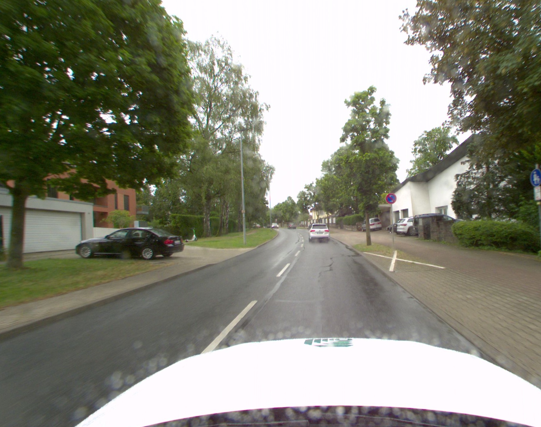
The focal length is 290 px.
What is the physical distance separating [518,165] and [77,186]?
21.8 metres

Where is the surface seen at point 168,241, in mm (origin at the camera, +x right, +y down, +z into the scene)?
(-4414, 1269, 14296)

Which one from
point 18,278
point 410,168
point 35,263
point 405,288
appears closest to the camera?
point 405,288

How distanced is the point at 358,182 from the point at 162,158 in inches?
432

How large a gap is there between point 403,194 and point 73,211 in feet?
95.1

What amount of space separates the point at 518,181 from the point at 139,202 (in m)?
56.8

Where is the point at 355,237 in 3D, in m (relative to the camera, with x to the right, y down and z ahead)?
(8.14, 2.22, 26.92)

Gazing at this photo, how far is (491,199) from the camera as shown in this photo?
13.5 m

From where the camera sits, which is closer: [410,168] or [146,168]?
[146,168]

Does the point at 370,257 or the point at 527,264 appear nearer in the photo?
the point at 527,264

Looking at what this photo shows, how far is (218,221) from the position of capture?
46.7 m

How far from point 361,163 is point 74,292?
16217 millimetres

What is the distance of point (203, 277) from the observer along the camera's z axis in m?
9.37

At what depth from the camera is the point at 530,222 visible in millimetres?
11924

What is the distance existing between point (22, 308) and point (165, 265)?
5.52 m

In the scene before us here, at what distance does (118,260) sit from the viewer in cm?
1333

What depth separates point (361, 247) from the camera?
16.4 m

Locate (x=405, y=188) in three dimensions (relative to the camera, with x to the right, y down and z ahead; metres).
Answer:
(14.98, -2.74, 30.61)

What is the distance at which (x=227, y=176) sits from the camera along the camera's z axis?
26.2 meters

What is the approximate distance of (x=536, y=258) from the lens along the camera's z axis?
8354 millimetres

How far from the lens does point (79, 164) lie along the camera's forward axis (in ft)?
48.1

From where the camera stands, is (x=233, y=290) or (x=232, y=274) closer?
(x=233, y=290)

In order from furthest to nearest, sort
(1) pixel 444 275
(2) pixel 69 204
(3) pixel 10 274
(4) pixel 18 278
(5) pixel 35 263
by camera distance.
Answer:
(2) pixel 69 204 → (5) pixel 35 263 → (3) pixel 10 274 → (4) pixel 18 278 → (1) pixel 444 275
